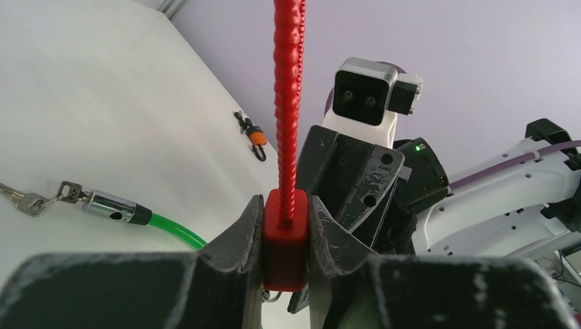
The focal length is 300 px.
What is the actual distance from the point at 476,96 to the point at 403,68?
171 millimetres

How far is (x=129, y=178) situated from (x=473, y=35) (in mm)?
705

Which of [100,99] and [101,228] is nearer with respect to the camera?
[101,228]

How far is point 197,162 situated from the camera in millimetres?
455

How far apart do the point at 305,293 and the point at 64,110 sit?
33.3 centimetres

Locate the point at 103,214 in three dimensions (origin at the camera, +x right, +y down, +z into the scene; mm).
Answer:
(-176, 46, 271)

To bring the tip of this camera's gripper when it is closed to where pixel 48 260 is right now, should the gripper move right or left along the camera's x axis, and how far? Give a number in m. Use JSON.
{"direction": "left", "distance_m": 0.026}

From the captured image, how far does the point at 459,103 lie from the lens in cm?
66.3

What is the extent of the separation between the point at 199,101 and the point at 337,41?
0.349 metres

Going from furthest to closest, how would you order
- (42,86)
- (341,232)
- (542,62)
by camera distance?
1. (542,62)
2. (42,86)
3. (341,232)

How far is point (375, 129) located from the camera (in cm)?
23.0

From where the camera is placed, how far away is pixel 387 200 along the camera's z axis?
20.3 centimetres

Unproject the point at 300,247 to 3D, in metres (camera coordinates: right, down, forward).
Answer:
(0.003, 0.031, 0.110)

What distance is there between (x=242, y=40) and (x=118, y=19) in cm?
28.3

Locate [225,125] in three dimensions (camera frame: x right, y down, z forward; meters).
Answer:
(-0.138, -0.082, 0.609)

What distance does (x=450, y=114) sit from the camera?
673 millimetres

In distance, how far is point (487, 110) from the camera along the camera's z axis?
2.140 feet

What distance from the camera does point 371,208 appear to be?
0.606 ft

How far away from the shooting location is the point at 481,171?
0.325 metres

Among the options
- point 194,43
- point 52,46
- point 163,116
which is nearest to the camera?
point 52,46

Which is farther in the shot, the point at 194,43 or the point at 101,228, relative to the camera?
the point at 194,43

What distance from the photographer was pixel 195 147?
0.475 metres

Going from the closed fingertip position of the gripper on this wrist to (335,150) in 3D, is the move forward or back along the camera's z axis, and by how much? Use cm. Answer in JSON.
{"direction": "forward", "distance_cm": 6.8}

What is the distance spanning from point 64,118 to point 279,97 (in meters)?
0.339

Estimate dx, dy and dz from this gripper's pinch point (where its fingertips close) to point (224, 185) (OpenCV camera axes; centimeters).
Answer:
(-10.7, 1.5, 32.3)

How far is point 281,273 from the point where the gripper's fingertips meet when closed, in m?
0.042

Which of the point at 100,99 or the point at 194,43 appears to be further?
the point at 194,43
